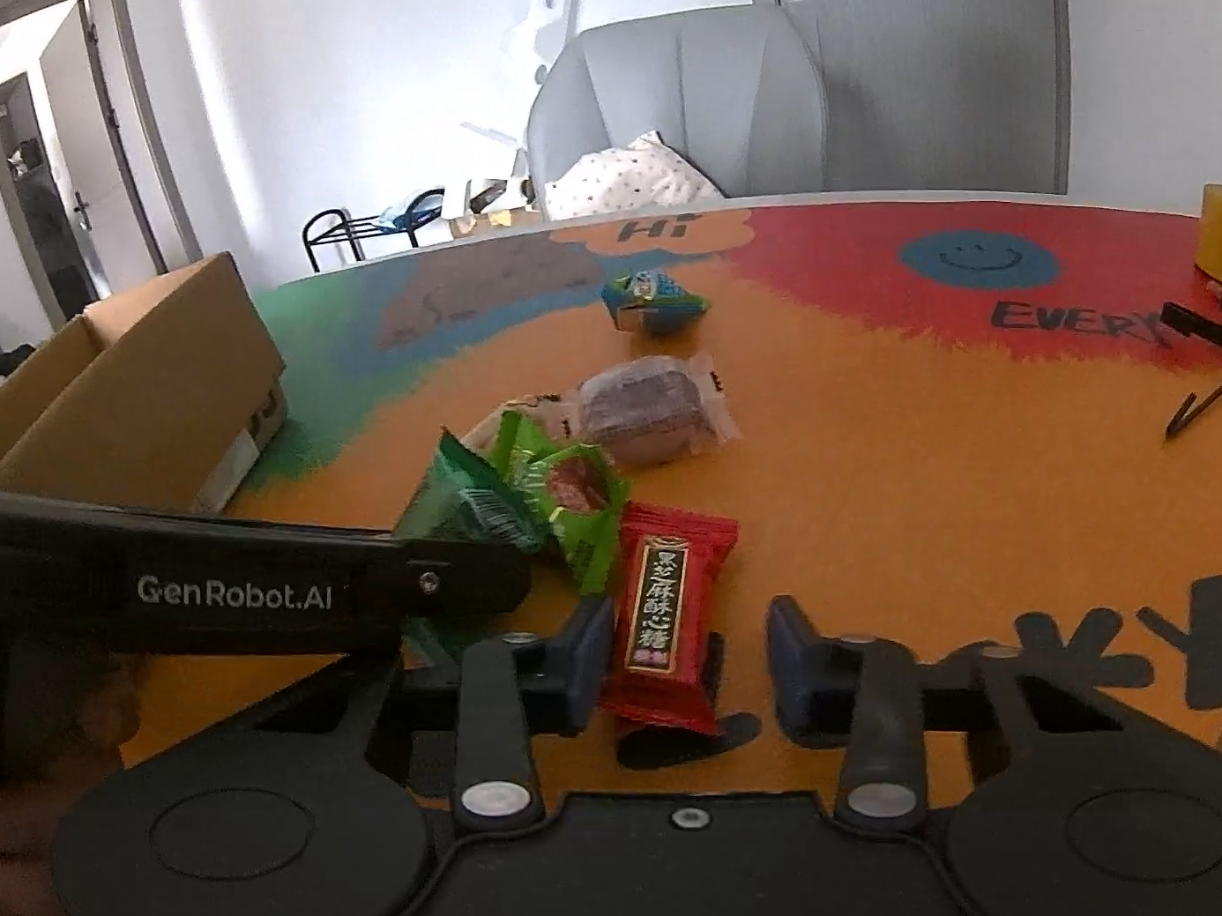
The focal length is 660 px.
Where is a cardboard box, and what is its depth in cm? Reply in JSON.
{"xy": [154, 398], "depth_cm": 20.6}
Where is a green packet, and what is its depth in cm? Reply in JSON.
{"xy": [571, 485], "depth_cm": 18.9}
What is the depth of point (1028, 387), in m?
0.236
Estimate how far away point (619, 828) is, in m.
0.054
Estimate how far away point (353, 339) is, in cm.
38.7
